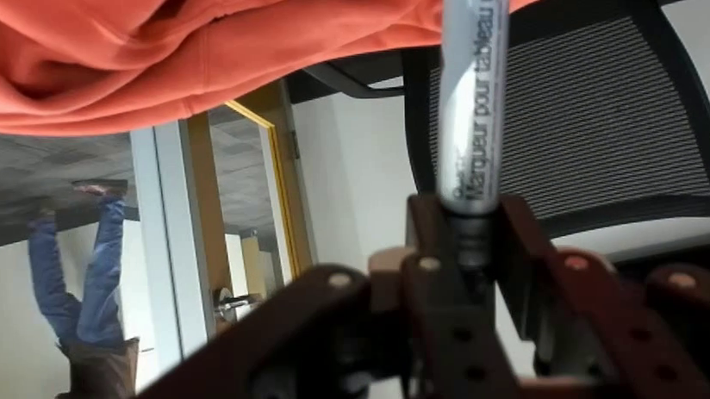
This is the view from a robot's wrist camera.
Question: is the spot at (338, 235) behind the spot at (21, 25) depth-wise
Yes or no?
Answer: yes

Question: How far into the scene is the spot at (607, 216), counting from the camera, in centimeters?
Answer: about 98.8cm

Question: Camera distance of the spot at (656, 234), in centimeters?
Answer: about 240.7cm

